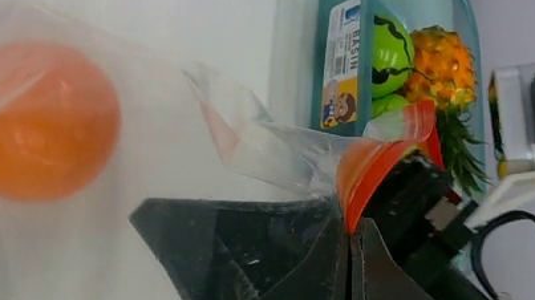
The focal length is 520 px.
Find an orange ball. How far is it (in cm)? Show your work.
Position in the image: (45, 137)
Edge pixels: (33, 41), (33, 199)
Apparent size = 199 - 41 = 158 px
Physical size ≈ 9.3 cm
Depth = focal length × physical size / apparent size = 520 × 9.3 / 158 = 30.6 cm
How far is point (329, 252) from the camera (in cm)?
11.4
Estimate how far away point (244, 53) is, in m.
0.440
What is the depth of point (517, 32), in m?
0.794
